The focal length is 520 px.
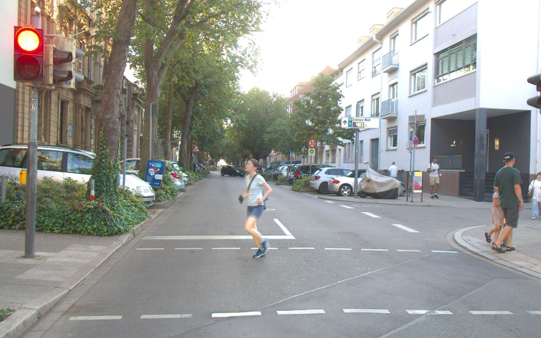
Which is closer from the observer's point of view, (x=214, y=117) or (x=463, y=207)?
(x=463, y=207)

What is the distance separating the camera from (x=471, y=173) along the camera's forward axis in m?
26.1

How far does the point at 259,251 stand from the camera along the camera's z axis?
862cm

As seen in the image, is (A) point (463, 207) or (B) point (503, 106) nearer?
(A) point (463, 207)

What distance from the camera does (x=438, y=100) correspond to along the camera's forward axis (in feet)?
91.1

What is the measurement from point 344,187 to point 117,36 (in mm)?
16881

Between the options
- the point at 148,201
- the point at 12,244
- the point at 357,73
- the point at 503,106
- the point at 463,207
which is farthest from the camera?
the point at 357,73

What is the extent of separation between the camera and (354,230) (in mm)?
11708

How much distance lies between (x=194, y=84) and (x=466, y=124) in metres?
15.7

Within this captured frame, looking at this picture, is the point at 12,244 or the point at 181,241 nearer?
the point at 12,244

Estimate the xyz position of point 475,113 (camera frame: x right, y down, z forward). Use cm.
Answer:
(1037, -270, 2583)

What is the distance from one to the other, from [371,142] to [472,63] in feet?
53.3

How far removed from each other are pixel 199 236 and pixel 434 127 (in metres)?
21.0

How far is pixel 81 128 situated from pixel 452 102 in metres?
20.6

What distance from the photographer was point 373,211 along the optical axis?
53.1 ft

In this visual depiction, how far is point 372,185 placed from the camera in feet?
77.4

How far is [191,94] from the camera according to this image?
35.9 metres

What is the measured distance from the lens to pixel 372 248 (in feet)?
30.9

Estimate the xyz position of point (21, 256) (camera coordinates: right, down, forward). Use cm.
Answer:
(-368, 123, 772)

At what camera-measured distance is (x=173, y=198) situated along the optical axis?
18833mm

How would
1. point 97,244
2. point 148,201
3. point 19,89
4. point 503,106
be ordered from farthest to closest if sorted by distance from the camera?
point 503,106
point 19,89
point 148,201
point 97,244

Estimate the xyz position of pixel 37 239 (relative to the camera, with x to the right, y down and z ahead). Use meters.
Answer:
(-3.97, 1.15, 8.89)

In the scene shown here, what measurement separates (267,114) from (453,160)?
40.3 m
